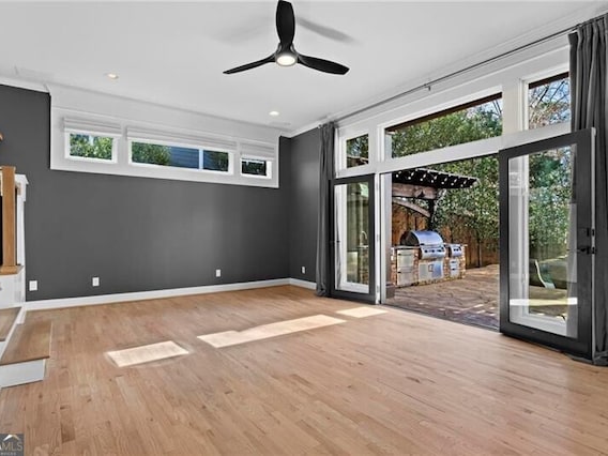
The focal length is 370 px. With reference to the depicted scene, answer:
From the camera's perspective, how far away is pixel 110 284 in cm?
545

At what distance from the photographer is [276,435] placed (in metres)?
1.96

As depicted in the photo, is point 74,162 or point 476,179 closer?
point 74,162

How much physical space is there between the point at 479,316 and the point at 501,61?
298cm

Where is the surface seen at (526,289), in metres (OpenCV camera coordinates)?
(2.19, 0.61, 3.72)

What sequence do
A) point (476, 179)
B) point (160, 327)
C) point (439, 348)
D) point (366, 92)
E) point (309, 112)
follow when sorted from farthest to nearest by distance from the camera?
1. point (476, 179)
2. point (309, 112)
3. point (366, 92)
4. point (160, 327)
5. point (439, 348)

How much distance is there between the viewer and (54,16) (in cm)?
330

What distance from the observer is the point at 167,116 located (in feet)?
19.4

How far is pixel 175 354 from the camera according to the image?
10.6ft

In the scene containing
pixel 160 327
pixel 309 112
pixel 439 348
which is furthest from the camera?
pixel 309 112

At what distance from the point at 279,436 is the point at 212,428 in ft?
1.24

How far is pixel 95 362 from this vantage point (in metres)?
3.04

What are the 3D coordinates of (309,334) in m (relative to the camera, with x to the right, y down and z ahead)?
(0.06, 1.11, 3.88)

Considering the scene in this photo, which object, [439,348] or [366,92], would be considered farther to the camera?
[366,92]

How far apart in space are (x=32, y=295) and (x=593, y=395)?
596 centimetres

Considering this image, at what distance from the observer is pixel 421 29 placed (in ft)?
11.7

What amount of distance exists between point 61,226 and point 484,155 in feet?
17.9

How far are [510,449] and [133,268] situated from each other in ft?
17.2

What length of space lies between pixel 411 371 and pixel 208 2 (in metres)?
3.42

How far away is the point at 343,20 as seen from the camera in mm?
3420

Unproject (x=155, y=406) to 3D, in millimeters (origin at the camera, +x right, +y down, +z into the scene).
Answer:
(-909, 1092, 2280)

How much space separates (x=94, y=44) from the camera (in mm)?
3784
